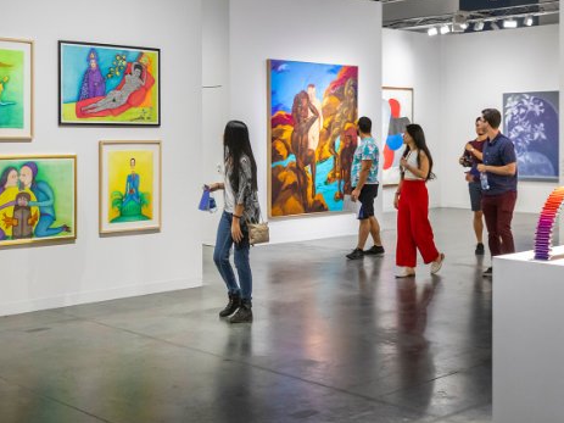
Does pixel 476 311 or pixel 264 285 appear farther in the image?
pixel 264 285

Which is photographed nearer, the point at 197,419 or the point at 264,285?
the point at 197,419

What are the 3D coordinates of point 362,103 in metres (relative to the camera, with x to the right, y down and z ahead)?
(1.39, -1.87, 15.52)

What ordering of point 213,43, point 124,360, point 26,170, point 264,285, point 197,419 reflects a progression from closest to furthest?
point 197,419 → point 124,360 → point 26,170 → point 264,285 → point 213,43

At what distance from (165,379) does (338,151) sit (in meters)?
9.14

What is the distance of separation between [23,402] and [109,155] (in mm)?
3910

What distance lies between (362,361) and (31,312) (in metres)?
3.55

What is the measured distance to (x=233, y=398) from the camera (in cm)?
576

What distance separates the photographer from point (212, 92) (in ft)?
45.4

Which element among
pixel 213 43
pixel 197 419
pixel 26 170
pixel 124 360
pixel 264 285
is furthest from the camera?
pixel 213 43

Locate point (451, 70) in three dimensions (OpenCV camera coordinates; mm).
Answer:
(3840, -3206, 20369)

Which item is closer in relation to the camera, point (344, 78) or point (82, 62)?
point (82, 62)

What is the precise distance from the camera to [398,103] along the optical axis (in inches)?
764

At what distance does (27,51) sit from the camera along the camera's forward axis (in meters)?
8.51

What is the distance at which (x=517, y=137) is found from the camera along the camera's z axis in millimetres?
19239

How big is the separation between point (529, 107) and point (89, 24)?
1234 cm

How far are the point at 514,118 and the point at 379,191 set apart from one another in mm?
4871

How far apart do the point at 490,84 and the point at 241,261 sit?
1301cm

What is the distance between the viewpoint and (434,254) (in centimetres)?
1063

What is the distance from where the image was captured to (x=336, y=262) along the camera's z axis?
39.0 ft

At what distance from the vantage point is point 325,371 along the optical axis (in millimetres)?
6396

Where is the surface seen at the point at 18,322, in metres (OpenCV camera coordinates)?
(-2.36, 0.99, 8.17)

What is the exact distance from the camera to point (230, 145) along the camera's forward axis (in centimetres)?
777
